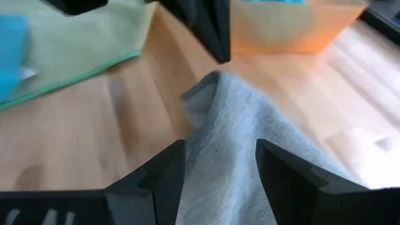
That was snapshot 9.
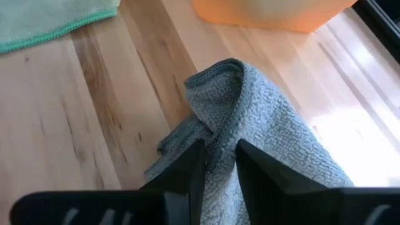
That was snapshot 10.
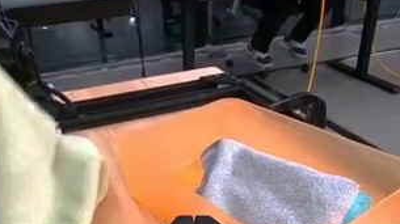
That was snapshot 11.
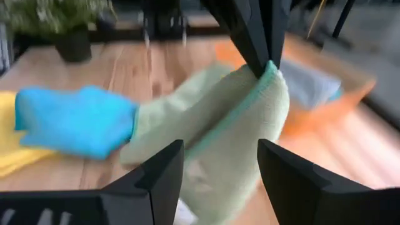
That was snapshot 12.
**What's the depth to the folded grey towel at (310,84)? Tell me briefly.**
About 360 mm from the camera.

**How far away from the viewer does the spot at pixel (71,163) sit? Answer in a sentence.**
It's about 284 mm away.

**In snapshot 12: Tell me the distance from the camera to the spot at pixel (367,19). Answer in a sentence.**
The spot at pixel (367,19) sits about 3598 mm away.

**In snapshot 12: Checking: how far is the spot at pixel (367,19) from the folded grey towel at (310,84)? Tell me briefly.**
~4547 mm

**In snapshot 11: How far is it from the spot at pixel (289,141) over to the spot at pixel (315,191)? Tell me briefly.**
About 168 mm, straight-line.

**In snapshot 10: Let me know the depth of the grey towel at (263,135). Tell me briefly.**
Close to 113 mm.

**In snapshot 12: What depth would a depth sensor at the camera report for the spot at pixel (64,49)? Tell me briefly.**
Close to 446 mm.

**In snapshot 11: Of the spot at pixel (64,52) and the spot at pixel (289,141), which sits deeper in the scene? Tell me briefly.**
Looks like the spot at pixel (64,52).

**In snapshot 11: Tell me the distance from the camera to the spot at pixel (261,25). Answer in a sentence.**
The depth is 3152 mm.

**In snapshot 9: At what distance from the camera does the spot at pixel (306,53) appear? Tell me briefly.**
279 mm from the camera.

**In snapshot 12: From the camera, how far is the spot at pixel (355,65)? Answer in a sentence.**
The camera is 2380 mm from the spot at pixel (355,65).

